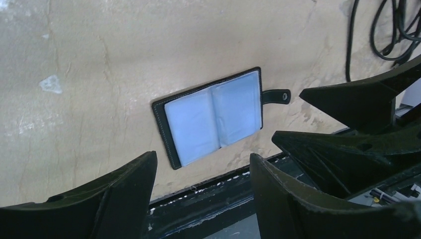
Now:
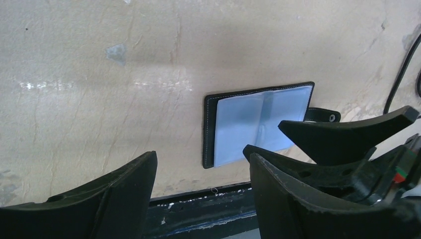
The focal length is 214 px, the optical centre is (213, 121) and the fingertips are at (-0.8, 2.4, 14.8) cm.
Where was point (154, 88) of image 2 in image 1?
[99, 107]
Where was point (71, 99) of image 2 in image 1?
[20, 134]
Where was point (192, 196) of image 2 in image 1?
[172, 198]
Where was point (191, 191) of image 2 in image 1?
[170, 193]
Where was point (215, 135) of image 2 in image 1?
[173, 137]
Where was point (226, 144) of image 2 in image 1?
[188, 142]
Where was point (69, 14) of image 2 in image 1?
out of view
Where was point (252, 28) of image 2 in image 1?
[178, 31]
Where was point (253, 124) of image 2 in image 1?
[209, 118]
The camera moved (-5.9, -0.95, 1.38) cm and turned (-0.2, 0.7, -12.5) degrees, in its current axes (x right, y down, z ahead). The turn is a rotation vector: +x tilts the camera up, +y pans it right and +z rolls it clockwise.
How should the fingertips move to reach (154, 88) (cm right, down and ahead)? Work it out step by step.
In image 1: (99, 107)
Lens distortion: small
With the camera's turn undone = (99, 107) rotated by (0.2, -0.7, 12.5) degrees = (101, 81)
Shift in x = 101 − 154 = -53 px
Pixels from centre = 101 − 213 = -112 px
Depth = (focal length × move right − pixels from centre × move ahead) ÷ shift = (214 × (-5.9) − (-112) × 1.38) ÷ (-53) = (-1262.6 − (-154.56)) ÷ (-53) = -1108.04 ÷ (-53) = 20.9 cm
Right of the camera = (x − centre x) × depth ÷ focal length = (154 − 213) × 20.9 ÷ 214 = -5.8 cm
Down from the camera = (y − centre y) × depth ÷ focal length = (88 − 121) × 20.9 ÷ 214 = -3.2 cm
From the fingertips = (right, down, depth) − fingertips = (-5.8, -3.2, 20.9) − (-0.8, 2.4, 14.8) = (-5.0, -5.6, 6.1) cm
Is that point where the fingertips would close? no
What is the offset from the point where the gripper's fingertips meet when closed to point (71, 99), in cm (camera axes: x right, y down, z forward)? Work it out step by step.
In image 1: (20, 134)
Lens distortion: small
With the camera's turn undone = (20, 134) rotated by (0.2, -0.7, 12.5) degrees = (17, 91)
Shift in x = 17 − 71 = -54 px
Pixels from centre = 17 − 213 = -196 px
Depth = (focal length × move right − pixels from centre × move ahead) ÷ shift = (214 × (-5.9) − (-196) × 1.38) ÷ (-54) = (-1262.6 − (-270.48)) ÷ (-54) = -992.12 ÷ (-54) = 18.4 cm
Right of the camera ≈ -12.4 cm
Down from the camera ≈ -1.9 cm
From the fingertips = (right, down, depth) − fingertips = (-12.4, -1.9, 18.4) − (-0.8, 2.4, 14.8) = (-11.6, -4.3, 3.6) cm
Is that point where the fingertips would close? no
